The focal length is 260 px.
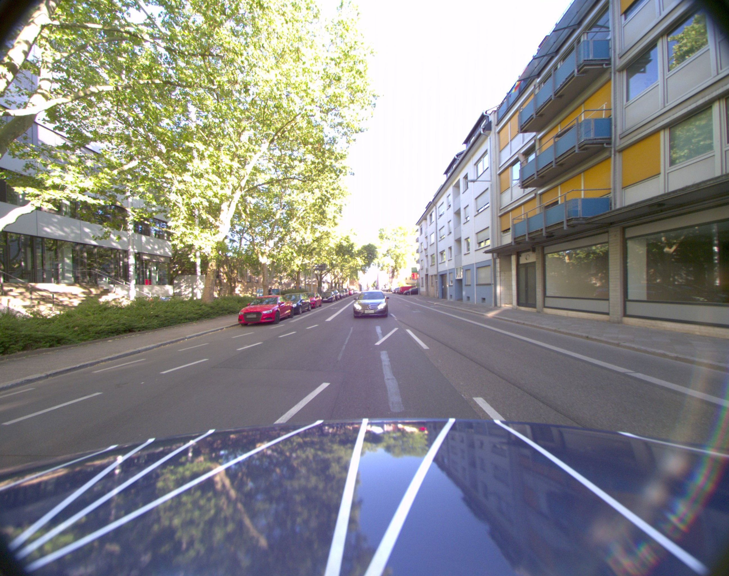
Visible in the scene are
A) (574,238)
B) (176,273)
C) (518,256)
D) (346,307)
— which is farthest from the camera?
(176,273)

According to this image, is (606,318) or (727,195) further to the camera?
(606,318)

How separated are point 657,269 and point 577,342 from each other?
32.3 ft

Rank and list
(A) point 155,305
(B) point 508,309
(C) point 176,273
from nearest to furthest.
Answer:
(A) point 155,305 < (B) point 508,309 < (C) point 176,273

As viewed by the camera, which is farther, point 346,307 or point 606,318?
point 346,307

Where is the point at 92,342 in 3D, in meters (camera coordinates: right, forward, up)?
(-8.62, 8.07, -1.61)

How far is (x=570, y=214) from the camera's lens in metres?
9.17

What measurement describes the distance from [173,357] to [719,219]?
1460 centimetres

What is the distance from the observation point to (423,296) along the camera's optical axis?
129 ft

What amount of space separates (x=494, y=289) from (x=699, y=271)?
9145 mm

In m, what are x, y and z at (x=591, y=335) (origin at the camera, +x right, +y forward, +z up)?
(7.10, 8.04, -1.40)

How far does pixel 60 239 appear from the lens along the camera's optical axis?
1786 centimetres

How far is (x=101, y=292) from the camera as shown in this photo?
16020 mm

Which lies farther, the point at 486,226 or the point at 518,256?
the point at 486,226

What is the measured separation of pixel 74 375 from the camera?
576 centimetres

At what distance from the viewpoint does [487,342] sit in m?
7.80

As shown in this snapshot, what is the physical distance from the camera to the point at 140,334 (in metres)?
9.77

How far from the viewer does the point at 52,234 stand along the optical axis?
57.1 feet

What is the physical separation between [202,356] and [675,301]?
20.7 m

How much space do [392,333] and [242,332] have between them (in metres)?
6.57

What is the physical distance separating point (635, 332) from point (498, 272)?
9.36 m

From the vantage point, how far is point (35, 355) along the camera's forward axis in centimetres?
672

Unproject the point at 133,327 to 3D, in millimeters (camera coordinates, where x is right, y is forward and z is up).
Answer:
(-8590, 9456, -1362)
